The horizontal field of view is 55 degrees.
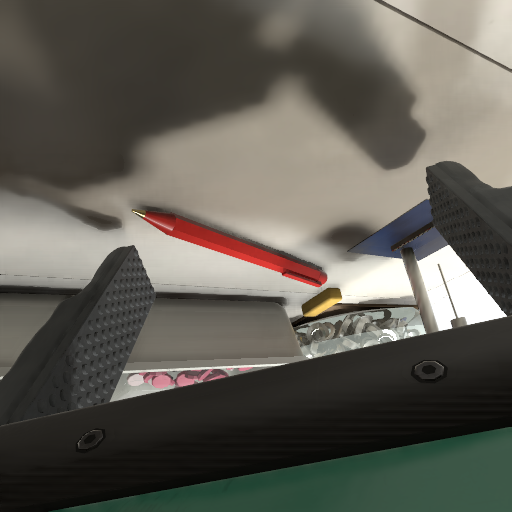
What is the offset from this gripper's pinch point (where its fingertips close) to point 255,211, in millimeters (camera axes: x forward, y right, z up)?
(25, -10, 11)

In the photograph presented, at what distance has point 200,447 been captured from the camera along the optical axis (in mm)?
66

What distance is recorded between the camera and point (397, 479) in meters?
0.052

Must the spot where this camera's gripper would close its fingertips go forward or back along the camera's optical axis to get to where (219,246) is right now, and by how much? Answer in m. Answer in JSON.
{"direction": "forward", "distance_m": 0.031}

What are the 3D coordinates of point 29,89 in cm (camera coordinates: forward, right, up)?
(13.0, -6.0, 4.4)

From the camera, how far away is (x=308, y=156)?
18.0 centimetres

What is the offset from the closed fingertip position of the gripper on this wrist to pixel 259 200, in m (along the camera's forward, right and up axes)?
(0.017, -0.008, 0.015)

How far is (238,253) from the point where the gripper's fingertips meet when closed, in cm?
4.5

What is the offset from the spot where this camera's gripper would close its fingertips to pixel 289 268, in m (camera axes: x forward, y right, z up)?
(0.070, 0.008, -0.014)

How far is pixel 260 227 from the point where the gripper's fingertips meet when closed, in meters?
0.041

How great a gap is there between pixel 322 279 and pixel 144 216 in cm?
12.7

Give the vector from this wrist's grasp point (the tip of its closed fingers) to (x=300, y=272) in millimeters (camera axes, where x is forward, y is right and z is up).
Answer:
(78, 14, -17)

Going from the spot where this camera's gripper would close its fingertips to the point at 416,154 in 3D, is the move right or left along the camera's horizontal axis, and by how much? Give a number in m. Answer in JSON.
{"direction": "right", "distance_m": 0.053}

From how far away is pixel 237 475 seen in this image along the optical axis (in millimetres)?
61

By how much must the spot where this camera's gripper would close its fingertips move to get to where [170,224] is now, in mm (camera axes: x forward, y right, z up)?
(8, -44, 5)

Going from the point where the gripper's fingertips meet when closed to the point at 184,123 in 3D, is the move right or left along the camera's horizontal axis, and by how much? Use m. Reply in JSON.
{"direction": "left", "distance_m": 0.032}

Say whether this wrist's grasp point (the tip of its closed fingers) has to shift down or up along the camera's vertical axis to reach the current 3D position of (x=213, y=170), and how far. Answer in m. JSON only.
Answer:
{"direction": "up", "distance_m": 0.023}

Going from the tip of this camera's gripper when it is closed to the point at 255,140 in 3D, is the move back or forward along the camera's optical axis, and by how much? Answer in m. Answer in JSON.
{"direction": "back", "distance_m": 0.020}
